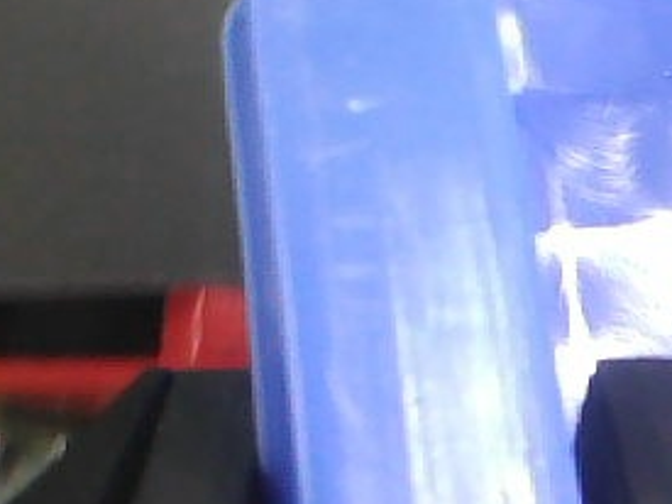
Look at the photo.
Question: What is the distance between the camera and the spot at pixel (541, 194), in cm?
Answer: roughly 29.1 cm

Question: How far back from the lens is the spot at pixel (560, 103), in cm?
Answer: roughly 29.8 cm

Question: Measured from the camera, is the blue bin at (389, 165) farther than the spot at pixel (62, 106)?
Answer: no

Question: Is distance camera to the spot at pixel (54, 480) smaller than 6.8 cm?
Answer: no

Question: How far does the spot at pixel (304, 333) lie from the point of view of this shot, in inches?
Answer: roughly 3.5 in

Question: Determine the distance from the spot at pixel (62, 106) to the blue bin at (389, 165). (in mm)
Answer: roughly 455 mm

